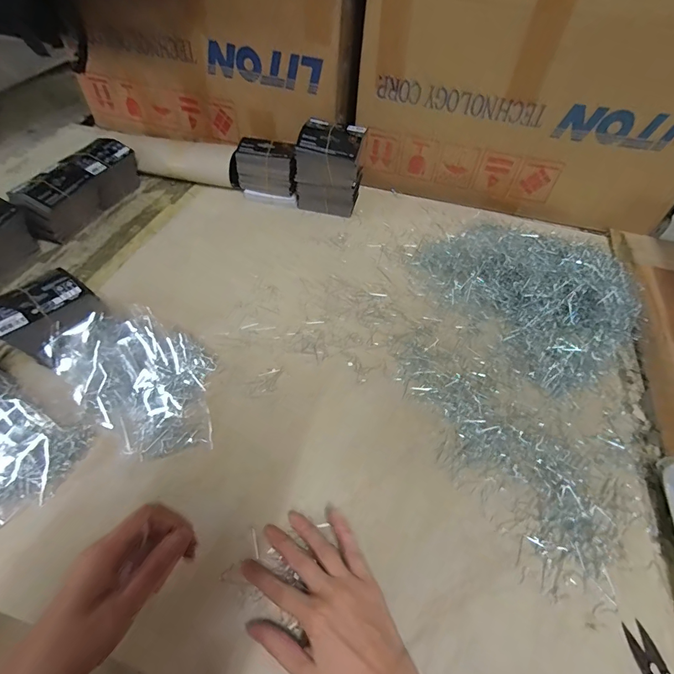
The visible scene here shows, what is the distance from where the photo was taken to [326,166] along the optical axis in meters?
0.630

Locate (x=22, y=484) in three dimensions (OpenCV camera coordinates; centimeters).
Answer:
(-30.6, 14.4, 37.1)

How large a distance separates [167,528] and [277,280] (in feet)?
1.313

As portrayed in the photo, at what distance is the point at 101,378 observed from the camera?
0.435 meters

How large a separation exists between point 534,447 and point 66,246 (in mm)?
724

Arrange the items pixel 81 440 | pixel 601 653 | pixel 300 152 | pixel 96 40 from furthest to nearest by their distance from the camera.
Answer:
pixel 96 40, pixel 300 152, pixel 81 440, pixel 601 653

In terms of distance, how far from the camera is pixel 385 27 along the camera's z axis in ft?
1.989

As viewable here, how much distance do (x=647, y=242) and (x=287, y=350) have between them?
2.296 feet

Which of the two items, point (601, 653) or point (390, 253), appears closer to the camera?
point (601, 653)

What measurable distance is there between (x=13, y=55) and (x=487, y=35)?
1.268 meters

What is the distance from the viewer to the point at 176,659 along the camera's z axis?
0.980 feet

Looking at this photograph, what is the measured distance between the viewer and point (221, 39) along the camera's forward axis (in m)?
0.677

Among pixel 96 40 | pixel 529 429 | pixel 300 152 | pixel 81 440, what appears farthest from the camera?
pixel 96 40

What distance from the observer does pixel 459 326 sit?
1.828ft

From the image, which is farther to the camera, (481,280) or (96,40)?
(96,40)

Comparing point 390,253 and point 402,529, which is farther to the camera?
point 390,253

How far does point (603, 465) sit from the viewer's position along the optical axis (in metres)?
0.438

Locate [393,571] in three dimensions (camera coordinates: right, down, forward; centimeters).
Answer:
(5.2, 21.7, 34.9)

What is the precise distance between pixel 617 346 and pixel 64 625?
661 millimetres

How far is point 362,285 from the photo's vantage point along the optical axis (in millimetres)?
594

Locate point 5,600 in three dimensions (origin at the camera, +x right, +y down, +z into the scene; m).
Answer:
(-0.284, 0.226, 0.322)

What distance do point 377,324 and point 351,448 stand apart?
192mm

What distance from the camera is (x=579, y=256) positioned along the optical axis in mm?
520
